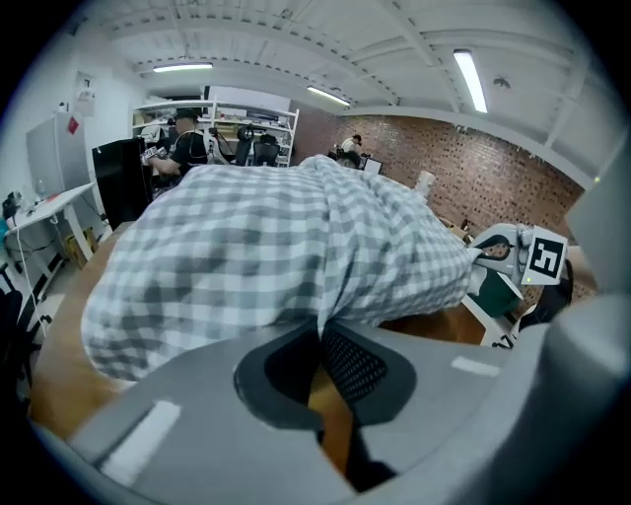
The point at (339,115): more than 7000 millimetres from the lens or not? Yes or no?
No
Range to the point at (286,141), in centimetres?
320.0 centimetres
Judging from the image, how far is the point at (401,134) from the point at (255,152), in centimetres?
304.2 centimetres
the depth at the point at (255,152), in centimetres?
222.6 centimetres
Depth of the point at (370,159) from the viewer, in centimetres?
301.8 centimetres
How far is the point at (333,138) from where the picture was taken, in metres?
3.985 metres
